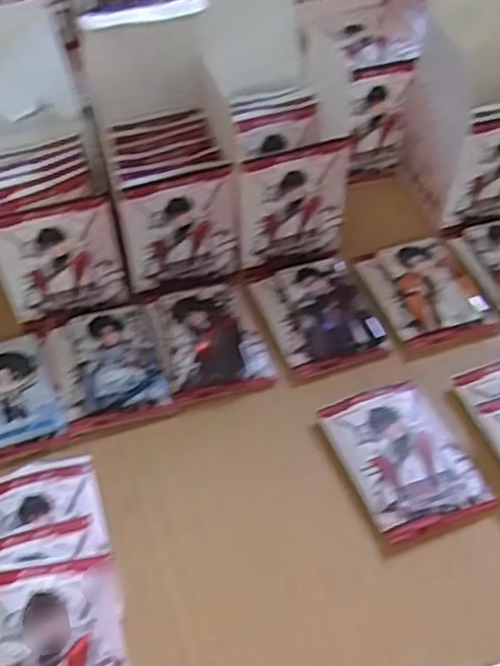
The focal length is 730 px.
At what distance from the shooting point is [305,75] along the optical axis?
1.889ft

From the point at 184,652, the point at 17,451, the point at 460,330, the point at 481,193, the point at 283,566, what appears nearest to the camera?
the point at 184,652

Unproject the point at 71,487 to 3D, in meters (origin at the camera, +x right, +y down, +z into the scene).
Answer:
(-0.111, 0.096, 0.443)

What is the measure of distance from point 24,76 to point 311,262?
0.247 metres

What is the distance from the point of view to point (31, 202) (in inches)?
19.42

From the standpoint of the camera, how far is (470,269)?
0.571 meters

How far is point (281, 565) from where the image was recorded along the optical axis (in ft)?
1.398

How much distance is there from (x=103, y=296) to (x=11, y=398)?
4.25 inches

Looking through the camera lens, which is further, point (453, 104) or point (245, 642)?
point (453, 104)

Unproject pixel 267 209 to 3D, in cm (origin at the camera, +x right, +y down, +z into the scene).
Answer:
(1.3, -8.9, 53.7)

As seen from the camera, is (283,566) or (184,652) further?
(283,566)

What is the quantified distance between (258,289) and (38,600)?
278mm

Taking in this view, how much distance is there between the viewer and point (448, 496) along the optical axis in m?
0.441

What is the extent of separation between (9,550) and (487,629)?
27.0cm

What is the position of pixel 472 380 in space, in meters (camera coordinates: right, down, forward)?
(0.152, 0.033, 0.501)

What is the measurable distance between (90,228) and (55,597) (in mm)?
240

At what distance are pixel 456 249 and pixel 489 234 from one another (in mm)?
28

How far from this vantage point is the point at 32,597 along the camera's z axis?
1.227ft

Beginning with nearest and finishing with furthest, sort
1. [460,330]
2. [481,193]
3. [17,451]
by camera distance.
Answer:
1. [17,451]
2. [460,330]
3. [481,193]

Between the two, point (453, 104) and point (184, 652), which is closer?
point (184, 652)

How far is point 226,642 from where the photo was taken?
15.41 inches

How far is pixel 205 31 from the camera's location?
1.800ft

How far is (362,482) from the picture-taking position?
0.447 m
